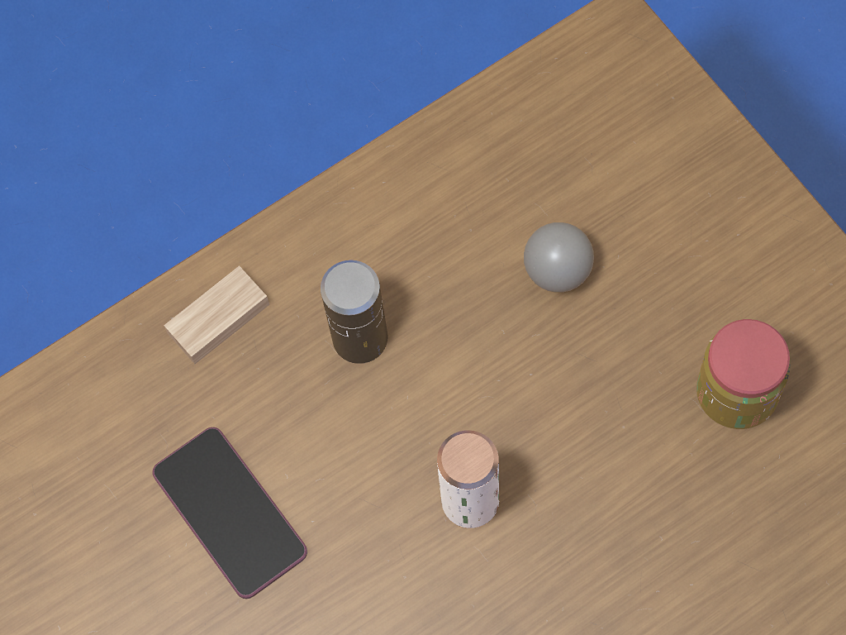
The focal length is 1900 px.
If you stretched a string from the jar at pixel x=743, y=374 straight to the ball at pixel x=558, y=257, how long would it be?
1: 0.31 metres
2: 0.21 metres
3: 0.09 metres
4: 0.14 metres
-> 2
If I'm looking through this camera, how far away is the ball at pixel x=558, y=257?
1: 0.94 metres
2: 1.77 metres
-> 2
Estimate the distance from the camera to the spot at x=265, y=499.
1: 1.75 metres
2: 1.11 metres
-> 1
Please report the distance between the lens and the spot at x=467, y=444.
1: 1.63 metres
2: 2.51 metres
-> 1
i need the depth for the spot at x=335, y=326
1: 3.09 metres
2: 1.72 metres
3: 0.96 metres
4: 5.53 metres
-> 2
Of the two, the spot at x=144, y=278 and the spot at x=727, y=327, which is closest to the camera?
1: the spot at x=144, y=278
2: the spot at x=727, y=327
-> 2
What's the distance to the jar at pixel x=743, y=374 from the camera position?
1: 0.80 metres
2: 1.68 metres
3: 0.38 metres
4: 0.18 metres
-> 2
